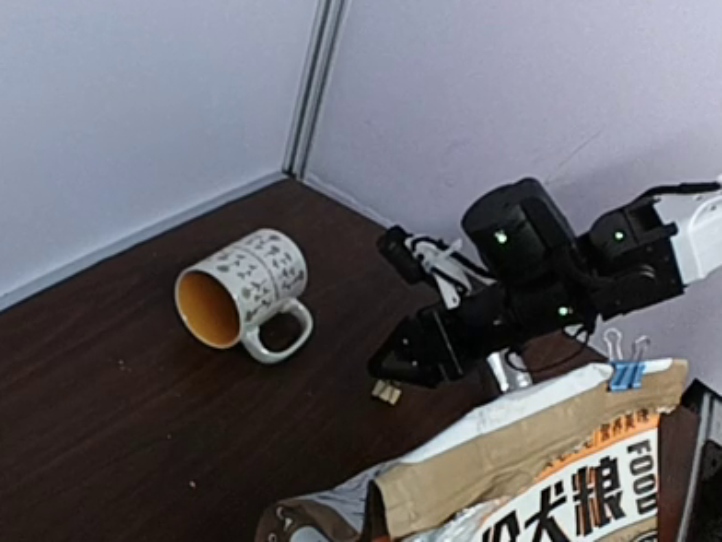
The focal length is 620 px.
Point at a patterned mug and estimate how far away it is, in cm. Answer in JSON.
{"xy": [249, 282], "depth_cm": 59.1}
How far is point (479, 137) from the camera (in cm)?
80.4
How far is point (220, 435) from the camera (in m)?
0.55
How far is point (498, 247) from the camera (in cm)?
43.5
